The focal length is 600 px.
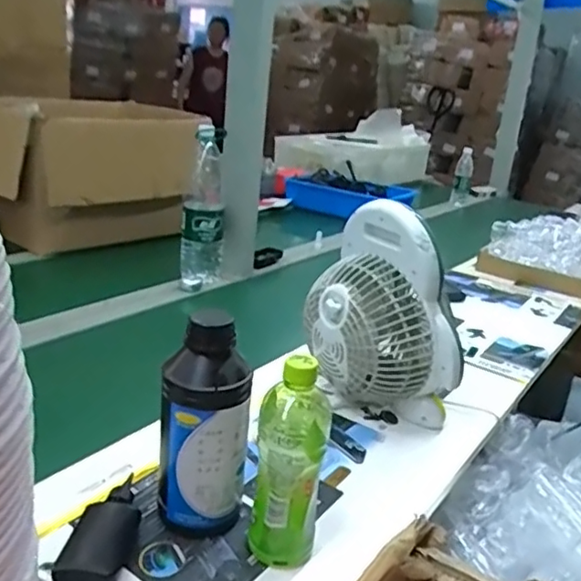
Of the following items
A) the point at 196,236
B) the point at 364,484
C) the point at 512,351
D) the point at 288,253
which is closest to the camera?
the point at 364,484

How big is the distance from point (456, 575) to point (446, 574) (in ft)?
0.034

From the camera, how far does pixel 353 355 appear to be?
2.564 ft

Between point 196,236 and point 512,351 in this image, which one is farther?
point 196,236

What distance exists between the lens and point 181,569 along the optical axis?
0.560 meters

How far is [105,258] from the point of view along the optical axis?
4.820 feet

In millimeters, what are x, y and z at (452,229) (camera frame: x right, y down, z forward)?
(666, -250, 2473)

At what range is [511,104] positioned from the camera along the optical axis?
2.654 meters

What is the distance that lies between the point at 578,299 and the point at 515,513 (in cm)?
82.2

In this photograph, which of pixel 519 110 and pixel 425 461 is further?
pixel 519 110

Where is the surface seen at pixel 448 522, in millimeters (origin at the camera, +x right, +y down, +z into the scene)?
(197, 289, 751)

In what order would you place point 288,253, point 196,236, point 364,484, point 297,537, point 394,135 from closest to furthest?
1. point 297,537
2. point 364,484
3. point 196,236
4. point 288,253
5. point 394,135

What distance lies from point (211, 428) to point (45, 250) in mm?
1071

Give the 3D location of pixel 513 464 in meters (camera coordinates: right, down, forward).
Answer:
(0.316, 0.246, 0.851)

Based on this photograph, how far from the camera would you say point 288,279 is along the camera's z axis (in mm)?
1419

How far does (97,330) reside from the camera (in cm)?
106.9

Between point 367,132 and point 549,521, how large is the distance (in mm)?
2147

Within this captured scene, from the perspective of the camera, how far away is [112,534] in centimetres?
58.1

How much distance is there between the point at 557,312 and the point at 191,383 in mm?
1031

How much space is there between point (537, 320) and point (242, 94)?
30.30 inches

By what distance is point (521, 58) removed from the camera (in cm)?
254.5

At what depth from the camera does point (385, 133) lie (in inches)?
102.65

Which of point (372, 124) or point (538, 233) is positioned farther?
point (372, 124)
